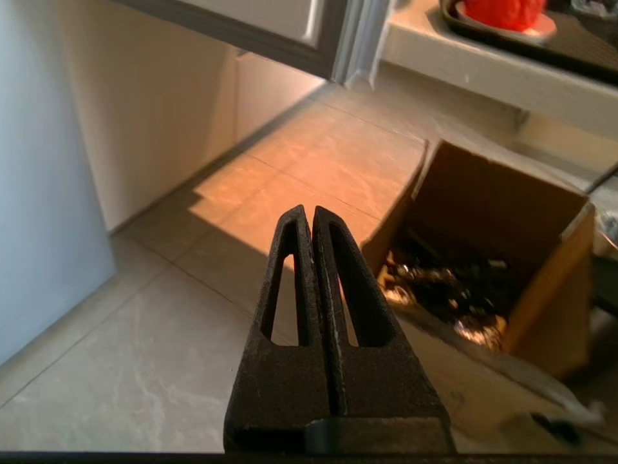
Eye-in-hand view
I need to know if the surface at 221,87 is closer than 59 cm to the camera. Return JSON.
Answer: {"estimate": false}
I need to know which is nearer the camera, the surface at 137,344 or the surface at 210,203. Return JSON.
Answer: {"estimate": "surface at 137,344"}
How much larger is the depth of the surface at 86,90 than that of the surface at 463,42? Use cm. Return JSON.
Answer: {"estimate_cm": 40.4}
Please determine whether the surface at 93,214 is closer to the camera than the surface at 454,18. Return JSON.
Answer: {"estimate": false}
